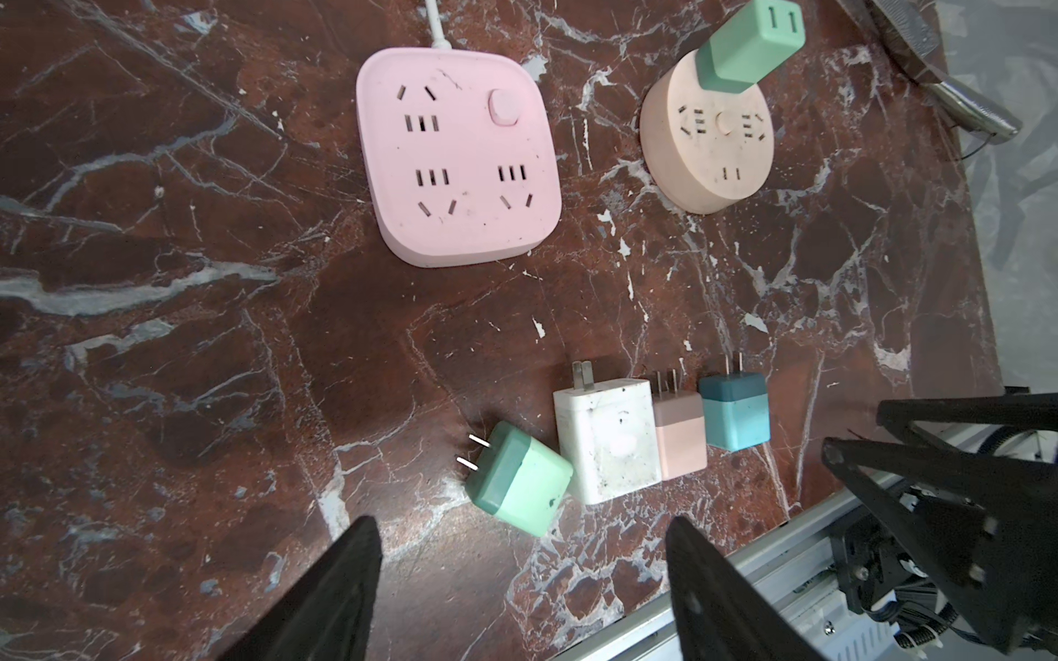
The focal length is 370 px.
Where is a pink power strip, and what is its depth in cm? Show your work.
Pixel: (457, 145)
Endpoints: (366, 165), (551, 138)
Apparent size = sqrt((551 - 366)^2 + (165 - 138)^2) = 187 px
True size ≈ 9.8 cm
Depth = focal length * true size / apparent size = 370 * 9.8 / 187 = 19.4 cm
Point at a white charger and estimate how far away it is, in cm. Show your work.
Pixel: (604, 414)
Endpoints: (558, 436), (655, 423)
Apparent size = sqrt((655 - 558)^2 + (436 - 423)^2) = 98 px
True size ≈ 5.8 cm
Depth = focal length * true size / apparent size = 370 * 5.8 / 98 = 21.9 cm
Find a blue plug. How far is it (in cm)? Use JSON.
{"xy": [733, 393], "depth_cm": 25.0}
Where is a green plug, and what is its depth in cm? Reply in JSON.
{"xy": [755, 42], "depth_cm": 21.8}
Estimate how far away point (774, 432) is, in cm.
29.9
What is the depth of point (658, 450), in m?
0.226
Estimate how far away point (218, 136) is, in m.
0.176
